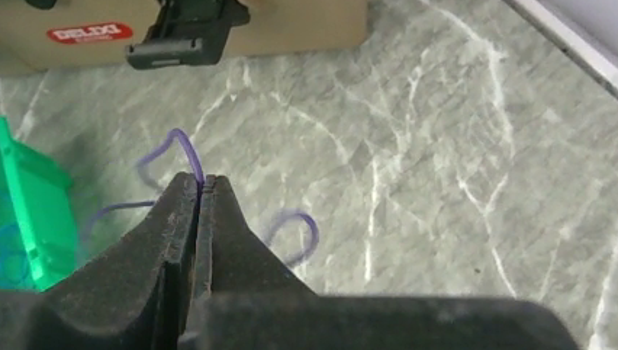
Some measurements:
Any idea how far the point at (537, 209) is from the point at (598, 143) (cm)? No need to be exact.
6 centimetres
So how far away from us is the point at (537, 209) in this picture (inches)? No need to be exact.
16 inches
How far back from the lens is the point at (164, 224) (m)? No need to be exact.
0.11 metres
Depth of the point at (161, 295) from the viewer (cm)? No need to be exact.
8 centimetres
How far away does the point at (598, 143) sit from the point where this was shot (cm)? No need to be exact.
41 centimetres
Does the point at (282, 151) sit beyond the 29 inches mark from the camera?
no
